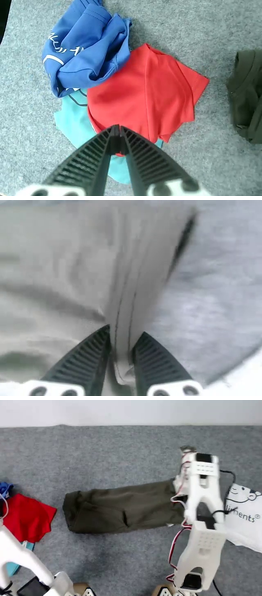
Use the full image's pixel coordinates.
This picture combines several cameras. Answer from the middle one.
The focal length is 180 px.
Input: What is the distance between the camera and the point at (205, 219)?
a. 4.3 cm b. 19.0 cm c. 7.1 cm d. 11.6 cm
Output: d. 11.6 cm
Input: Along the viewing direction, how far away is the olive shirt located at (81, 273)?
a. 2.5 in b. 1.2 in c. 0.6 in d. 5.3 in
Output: d. 5.3 in
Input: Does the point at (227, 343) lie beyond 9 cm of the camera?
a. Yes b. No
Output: a. Yes
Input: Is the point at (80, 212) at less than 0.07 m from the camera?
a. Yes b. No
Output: b. No
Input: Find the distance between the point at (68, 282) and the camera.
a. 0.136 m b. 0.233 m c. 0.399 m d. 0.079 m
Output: a. 0.136 m
